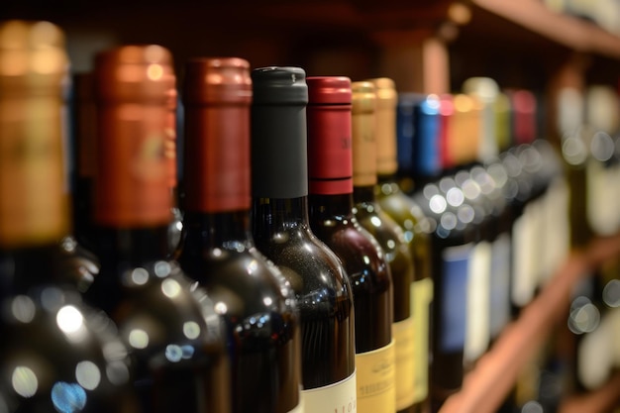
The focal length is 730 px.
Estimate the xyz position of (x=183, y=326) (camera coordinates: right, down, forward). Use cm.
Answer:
(-6, 6, 36)

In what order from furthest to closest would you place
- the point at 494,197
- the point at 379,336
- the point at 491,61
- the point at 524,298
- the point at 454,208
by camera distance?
the point at 491,61 > the point at 524,298 > the point at 494,197 > the point at 454,208 > the point at 379,336

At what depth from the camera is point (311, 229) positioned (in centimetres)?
61

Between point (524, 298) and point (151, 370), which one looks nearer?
point (151, 370)

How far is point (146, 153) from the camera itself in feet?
1.11

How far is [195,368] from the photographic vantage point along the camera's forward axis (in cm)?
36

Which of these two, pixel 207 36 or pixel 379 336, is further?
pixel 207 36

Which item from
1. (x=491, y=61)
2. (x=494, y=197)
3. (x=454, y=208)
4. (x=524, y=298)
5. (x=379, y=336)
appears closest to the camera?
(x=379, y=336)

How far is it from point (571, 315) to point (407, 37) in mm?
1524

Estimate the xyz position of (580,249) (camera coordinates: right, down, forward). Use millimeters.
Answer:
(753, 118, 2027)

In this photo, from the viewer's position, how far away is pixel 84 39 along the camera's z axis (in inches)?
36.9

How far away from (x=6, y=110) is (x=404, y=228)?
0.60m

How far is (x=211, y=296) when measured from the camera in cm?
43

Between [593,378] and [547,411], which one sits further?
[593,378]

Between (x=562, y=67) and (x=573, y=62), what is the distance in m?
0.04

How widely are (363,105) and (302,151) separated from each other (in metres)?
0.15

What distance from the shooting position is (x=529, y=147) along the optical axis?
168 cm

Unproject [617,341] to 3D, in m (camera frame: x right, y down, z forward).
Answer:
(1.06, 0.47, 2.52)

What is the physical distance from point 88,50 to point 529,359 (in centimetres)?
97

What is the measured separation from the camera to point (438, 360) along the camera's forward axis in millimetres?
938

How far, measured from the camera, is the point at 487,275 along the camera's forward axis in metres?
1.12

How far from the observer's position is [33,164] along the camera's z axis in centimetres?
30

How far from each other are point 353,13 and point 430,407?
0.53 m
